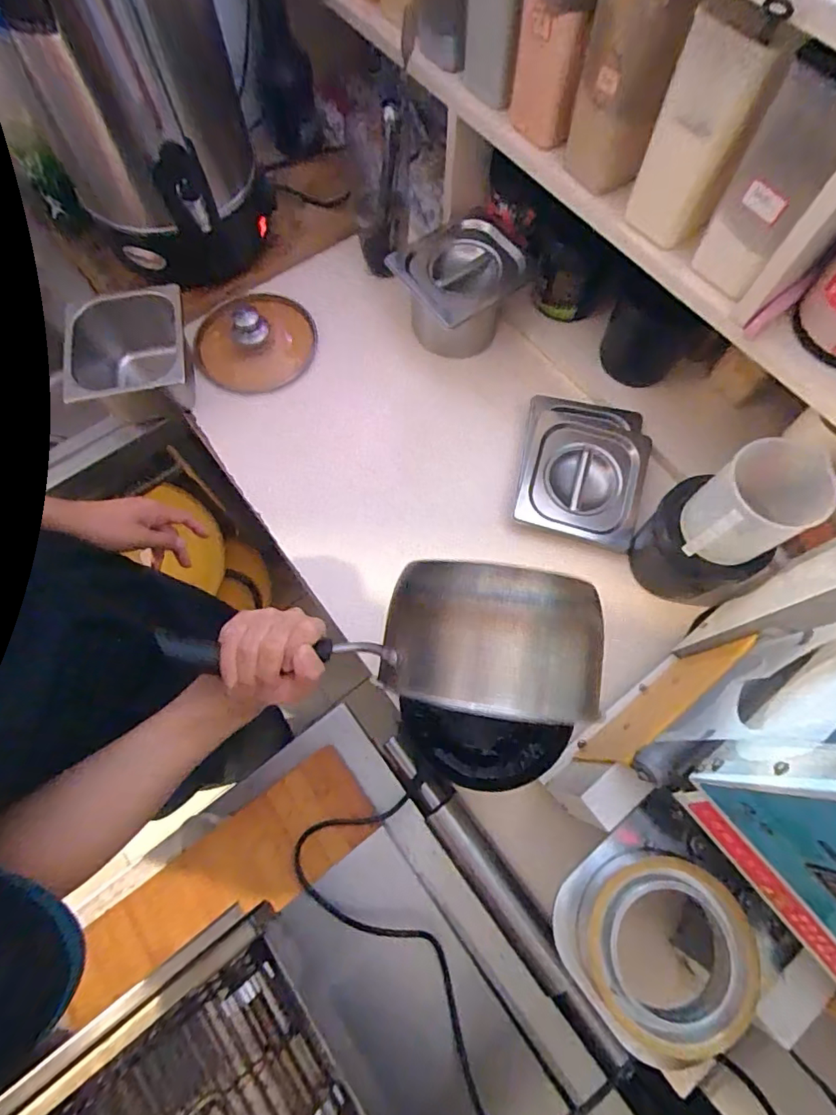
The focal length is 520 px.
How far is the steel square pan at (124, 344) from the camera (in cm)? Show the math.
Endpoints: (63, 345), (185, 345)
True size ≈ 18.2 cm
Apparent size = 185 - 63 = 122 px
Distance = focal length × true size / apparent size = 520 × 18.2 / 122 = 77.6 cm
